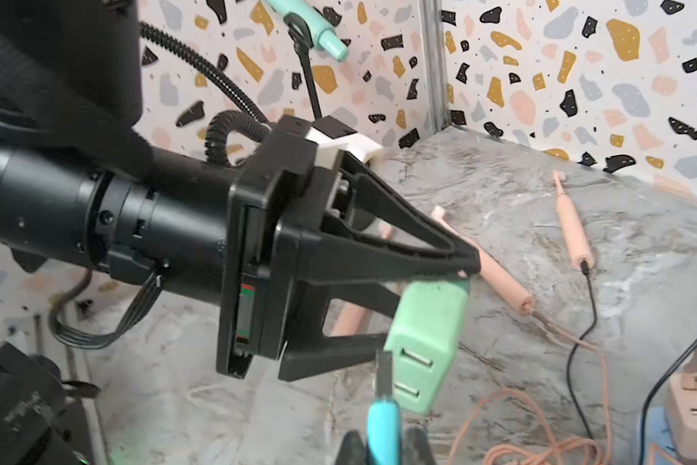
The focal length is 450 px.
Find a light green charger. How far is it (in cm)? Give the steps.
Position in the image: (427, 323)
Edge pixels: (388, 334), (456, 351)
Size in pixels = sqrt((456 - 388)**2 + (351 - 334)**2) = 70 px
Physical size ~ 2.5 cm
Distance from the camera = focal length * physical size / size in pixels = 450 * 2.5 / 70 = 16.1 cm
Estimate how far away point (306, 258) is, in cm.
16.2
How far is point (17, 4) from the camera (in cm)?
13.3
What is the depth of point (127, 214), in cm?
17.2
